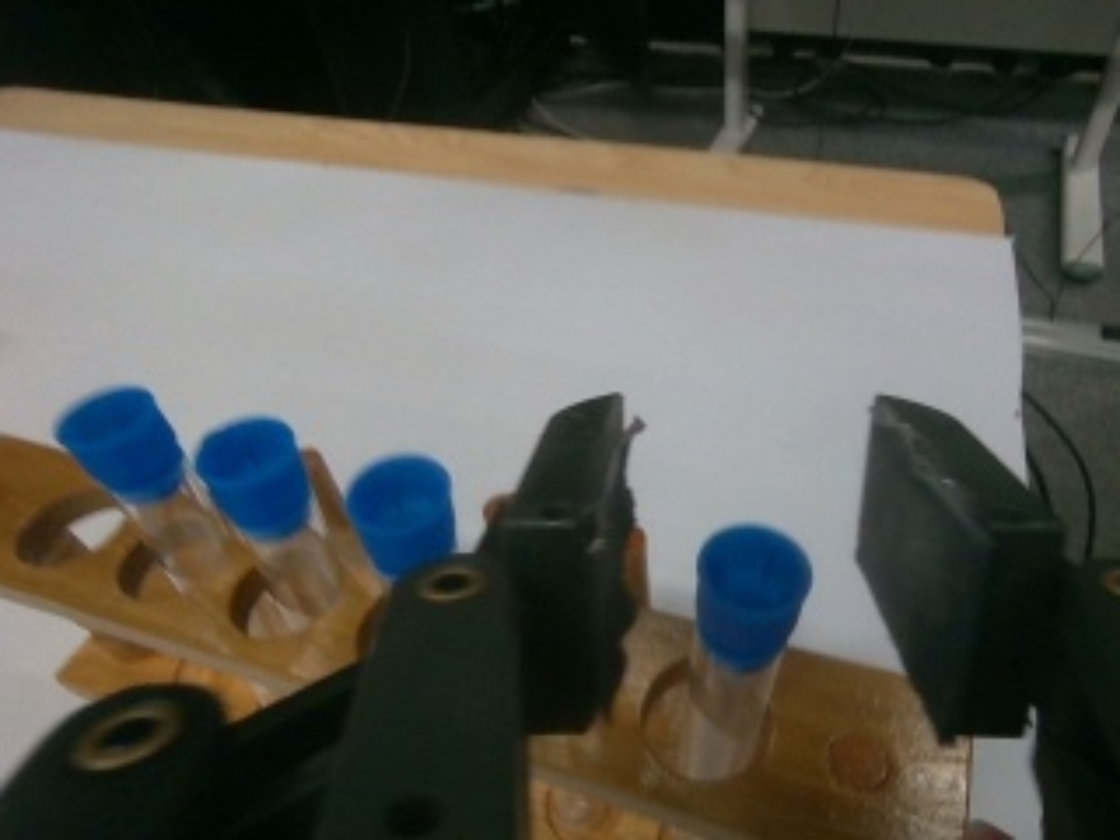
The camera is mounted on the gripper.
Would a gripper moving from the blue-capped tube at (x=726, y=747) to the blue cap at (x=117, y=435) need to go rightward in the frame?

No

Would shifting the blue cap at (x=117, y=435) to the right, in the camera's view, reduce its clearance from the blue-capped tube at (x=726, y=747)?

Yes

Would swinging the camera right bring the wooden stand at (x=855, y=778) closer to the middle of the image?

Yes

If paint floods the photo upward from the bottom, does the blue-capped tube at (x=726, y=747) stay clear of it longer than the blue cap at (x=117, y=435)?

No

